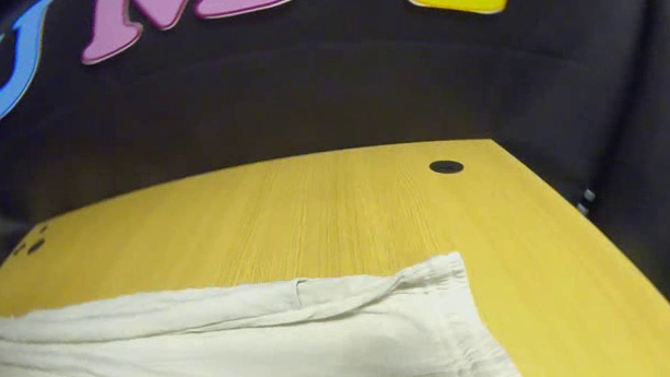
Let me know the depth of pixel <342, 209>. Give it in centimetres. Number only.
46.7
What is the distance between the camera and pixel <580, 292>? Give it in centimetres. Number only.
24.7
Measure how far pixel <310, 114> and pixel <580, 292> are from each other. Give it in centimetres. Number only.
54.3
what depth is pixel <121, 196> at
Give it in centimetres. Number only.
68.7
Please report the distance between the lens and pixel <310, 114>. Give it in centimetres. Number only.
64.4
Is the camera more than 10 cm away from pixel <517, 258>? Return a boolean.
true
